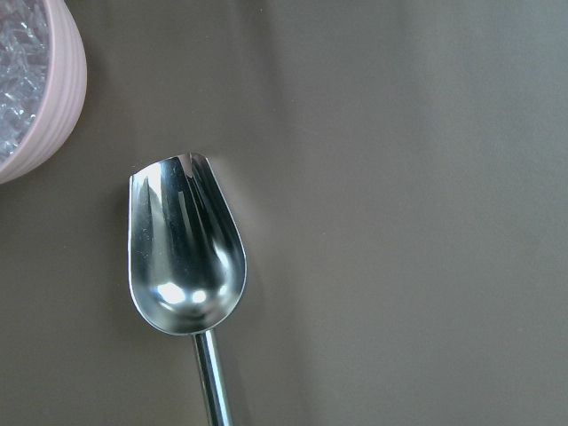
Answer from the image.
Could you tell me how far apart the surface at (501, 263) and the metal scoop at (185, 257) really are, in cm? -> 25.4cm.
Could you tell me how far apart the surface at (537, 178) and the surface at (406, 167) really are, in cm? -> 10.0cm.
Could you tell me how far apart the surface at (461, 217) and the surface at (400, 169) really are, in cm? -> 6.1cm.
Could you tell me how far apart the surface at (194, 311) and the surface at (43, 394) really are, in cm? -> 18.7cm.
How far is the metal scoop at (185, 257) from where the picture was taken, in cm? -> 33.4cm.
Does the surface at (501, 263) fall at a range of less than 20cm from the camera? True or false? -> False.
